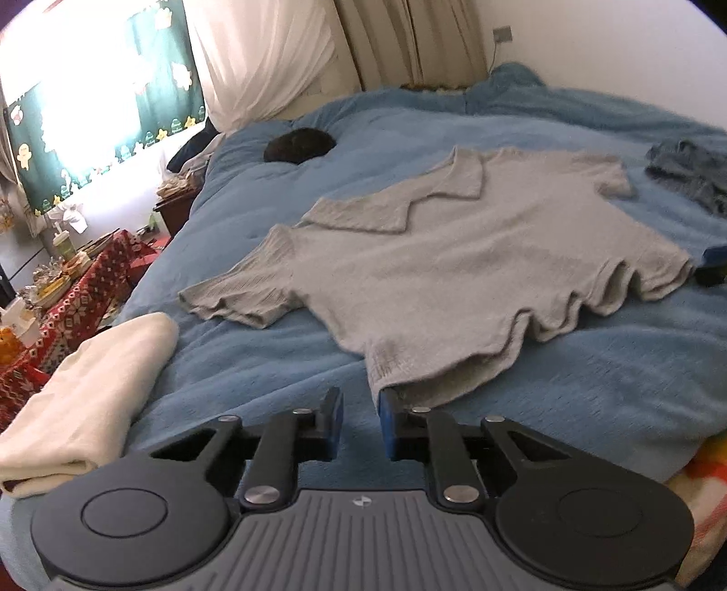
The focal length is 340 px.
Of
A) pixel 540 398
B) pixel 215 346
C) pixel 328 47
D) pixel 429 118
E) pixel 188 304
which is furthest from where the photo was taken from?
pixel 328 47

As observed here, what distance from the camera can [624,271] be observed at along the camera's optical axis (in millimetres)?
186

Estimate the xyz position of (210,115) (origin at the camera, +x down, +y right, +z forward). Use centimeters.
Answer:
(-114.7, -86.2, 151.4)

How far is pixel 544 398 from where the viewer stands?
150 mm

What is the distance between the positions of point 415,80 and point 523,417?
1.961m

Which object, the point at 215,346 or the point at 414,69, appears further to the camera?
the point at 414,69

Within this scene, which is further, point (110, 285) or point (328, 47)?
point (328, 47)

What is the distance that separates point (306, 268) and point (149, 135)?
202.2 cm

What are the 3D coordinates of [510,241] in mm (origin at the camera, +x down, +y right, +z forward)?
(-74, 138, 295)

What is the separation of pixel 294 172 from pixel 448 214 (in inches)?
23.83

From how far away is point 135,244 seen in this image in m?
1.427

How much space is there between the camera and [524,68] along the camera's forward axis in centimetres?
114.0

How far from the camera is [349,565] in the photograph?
1.74 inches

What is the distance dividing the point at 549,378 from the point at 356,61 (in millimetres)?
1902

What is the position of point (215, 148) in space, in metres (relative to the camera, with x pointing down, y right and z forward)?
(-0.923, -0.802, 1.544)

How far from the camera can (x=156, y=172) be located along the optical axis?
5.579 ft

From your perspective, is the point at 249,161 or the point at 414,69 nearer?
the point at 249,161

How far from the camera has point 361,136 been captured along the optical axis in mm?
948

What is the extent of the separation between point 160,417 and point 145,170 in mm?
2202

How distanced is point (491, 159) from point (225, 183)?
0.929m

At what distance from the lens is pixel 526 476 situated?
0.210 feet

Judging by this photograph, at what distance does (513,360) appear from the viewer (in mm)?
163

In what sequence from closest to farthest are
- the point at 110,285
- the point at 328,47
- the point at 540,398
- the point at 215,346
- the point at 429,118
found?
the point at 540,398
the point at 215,346
the point at 429,118
the point at 110,285
the point at 328,47
